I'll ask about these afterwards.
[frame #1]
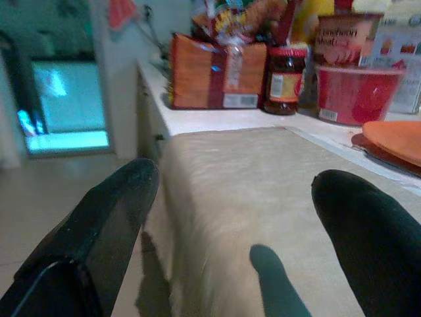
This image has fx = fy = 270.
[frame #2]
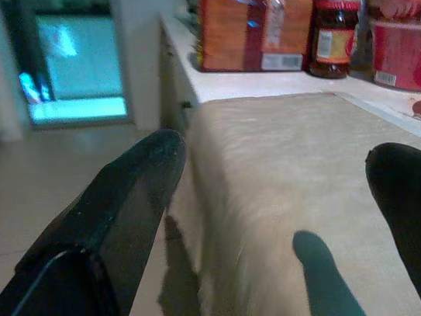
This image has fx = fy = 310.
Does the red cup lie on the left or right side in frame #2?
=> Right
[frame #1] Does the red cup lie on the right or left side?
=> Right
